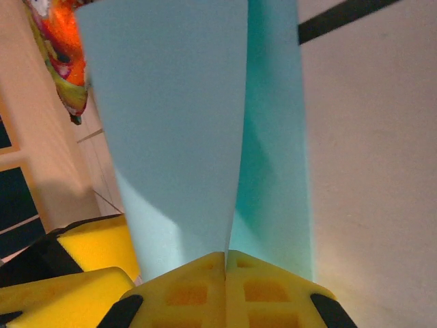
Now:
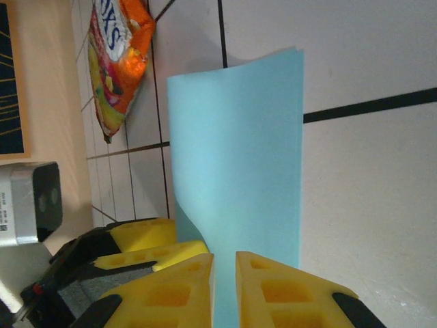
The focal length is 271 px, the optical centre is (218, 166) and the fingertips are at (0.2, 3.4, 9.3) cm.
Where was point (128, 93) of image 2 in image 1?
[75, 58]
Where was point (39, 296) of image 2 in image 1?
out of view
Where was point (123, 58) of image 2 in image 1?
[51, 9]
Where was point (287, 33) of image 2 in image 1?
out of view
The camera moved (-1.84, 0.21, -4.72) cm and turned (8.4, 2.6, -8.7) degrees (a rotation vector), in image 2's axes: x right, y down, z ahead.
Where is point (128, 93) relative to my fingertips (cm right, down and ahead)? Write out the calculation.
Match in image 1: (75, 58)
Lens distortion: small
Without the rotation = (75, 58) rotated by (-8.4, -2.6, 8.7) degrees = (82, 79)
Disparity in x = 82 - 128 = -46 px
Pixels from centre = 82 - 218 = -136 px
Depth = (focal length * move right - pixels from centre * move ahead) / disparity = (271 * (-1.84) - (-136) * (-4.72)) / (-46) = (-498.64 - 641.92) / (-46) = -1140.56 / (-46) = 24.8 cm
Right of the camera = (x - centre x) * depth / focal length = (128 - 218) * 24.8 / 271 = -8.2 cm
Down from the camera = (y - centre y) * depth / focal length = (93 - 166) * 24.8 / 271 = -6.7 cm
Offset = (right, down, depth) - fingertips = (-8.2, -6.7, 24.8) - (0.2, 3.4, 9.3) = (-8.4, -10.1, 15.5) cm
Would the fingertips close on that exact spot? no
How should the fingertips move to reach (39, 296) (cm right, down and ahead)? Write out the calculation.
Match in image 1: out of view, so can't triangulate
Depth by eye ~ 14.1 cm
Right of the camera ~ -9.5 cm
Down from the camera ~ 6.8 cm
Offset = (right, down, depth) - fingertips = (-9.5, 6.8, 14.1) - (0.2, 3.4, 9.3) = (-9.7, 3.4, 4.8) cm
Would the fingertips close on that exact spot? no
